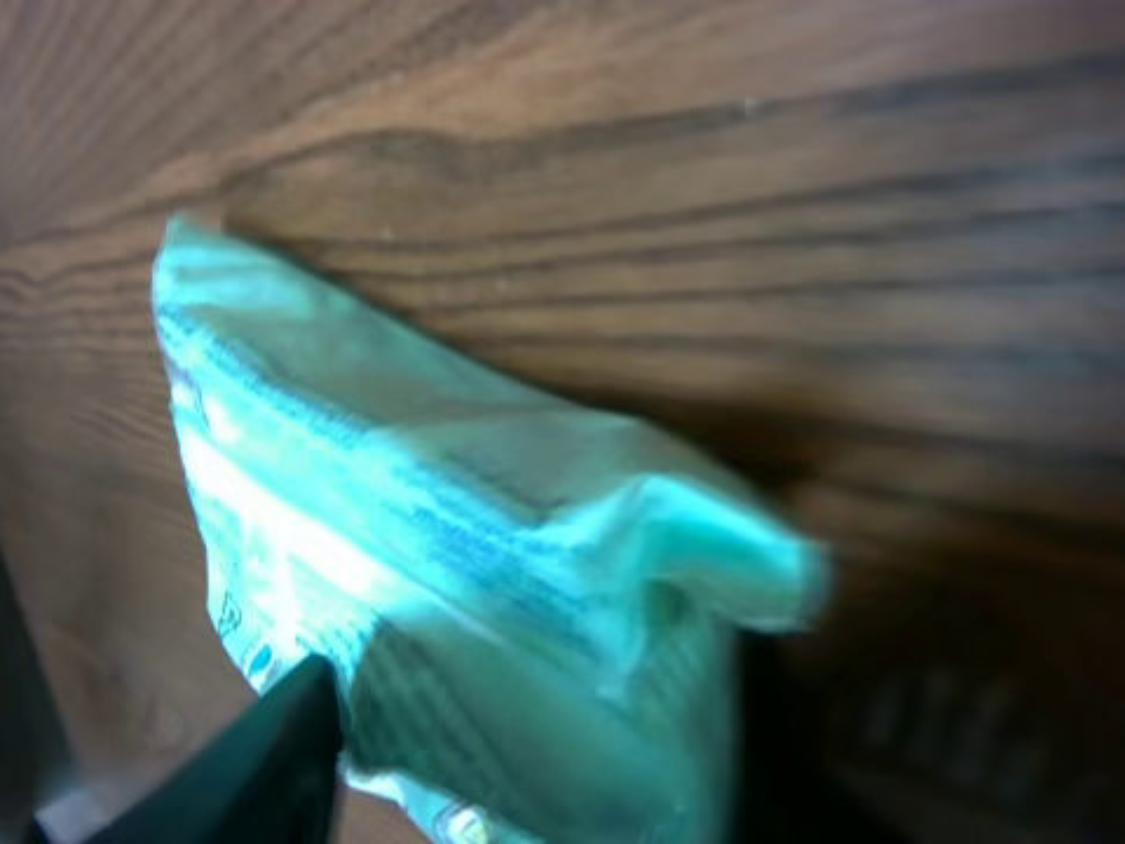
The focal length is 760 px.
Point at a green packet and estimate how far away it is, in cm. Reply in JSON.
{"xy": [481, 540], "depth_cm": 7.9}
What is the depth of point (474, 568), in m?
0.081
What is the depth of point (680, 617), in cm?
7.7
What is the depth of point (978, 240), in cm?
6.2
